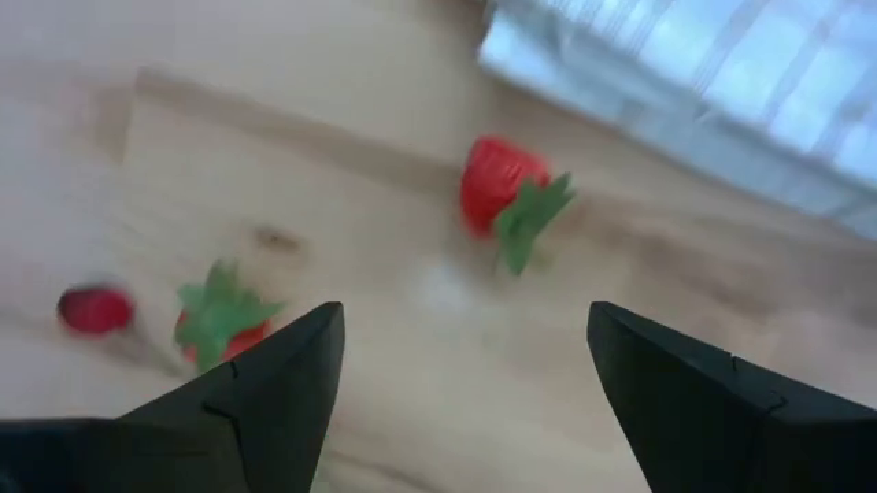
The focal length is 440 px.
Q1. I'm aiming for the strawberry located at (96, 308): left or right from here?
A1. left

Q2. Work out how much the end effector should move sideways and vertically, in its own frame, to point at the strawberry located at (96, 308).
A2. left 143 millimeters, down 28 millimeters

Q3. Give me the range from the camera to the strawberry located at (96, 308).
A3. approximately 171 millimeters

